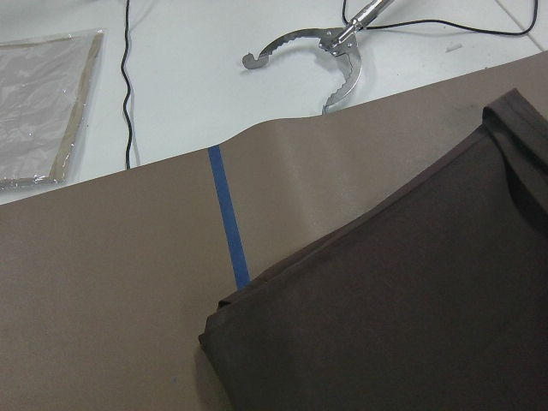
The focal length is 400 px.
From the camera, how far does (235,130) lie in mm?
484

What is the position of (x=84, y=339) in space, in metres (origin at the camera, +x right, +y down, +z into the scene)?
(-0.131, 0.091, 0.273)

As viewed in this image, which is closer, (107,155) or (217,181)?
(217,181)

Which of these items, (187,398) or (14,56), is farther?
(14,56)

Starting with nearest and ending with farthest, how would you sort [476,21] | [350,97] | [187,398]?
[187,398]
[350,97]
[476,21]

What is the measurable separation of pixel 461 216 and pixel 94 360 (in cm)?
26.4

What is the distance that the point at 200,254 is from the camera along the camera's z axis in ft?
0.962

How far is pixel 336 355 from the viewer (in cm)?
23.3

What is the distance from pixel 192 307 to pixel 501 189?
0.228 metres

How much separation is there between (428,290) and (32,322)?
274 millimetres

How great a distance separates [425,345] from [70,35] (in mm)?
658

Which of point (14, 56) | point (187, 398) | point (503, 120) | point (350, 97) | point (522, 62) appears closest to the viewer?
point (187, 398)

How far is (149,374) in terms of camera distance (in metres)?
0.257

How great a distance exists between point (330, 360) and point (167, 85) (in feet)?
1.433

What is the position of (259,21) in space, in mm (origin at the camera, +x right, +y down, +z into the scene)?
(-21, -271, 580)

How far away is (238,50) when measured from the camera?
0.555 m

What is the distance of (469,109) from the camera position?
1.074 feet

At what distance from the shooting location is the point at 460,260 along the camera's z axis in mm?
256

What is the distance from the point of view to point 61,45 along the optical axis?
0.605 metres

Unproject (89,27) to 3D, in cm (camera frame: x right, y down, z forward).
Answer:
(-29.1, -28.4, 62.5)

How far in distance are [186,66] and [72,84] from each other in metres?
0.162

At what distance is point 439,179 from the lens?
0.914 feet

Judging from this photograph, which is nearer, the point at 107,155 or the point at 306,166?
the point at 306,166
